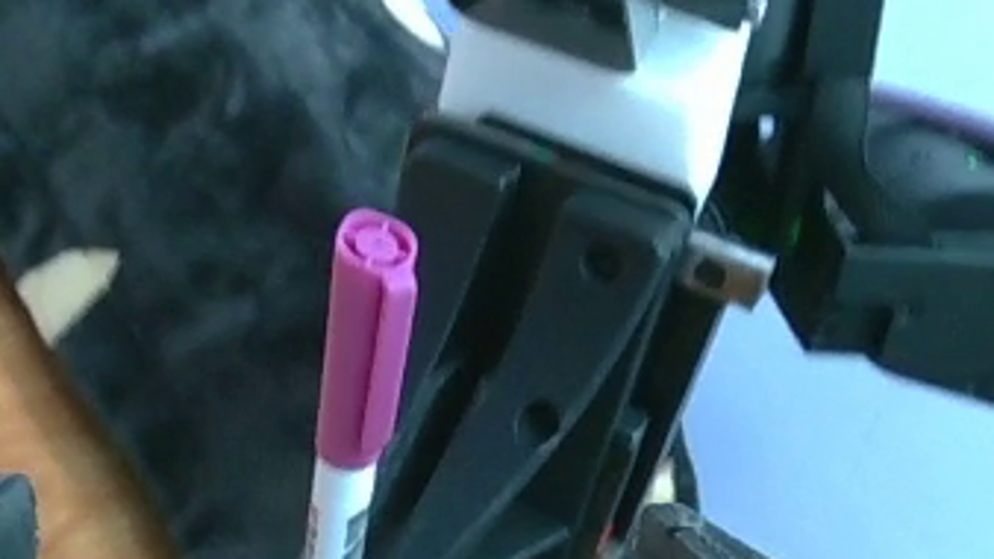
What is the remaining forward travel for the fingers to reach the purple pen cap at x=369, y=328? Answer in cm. 3.0
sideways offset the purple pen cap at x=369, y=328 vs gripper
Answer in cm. 0.5 right
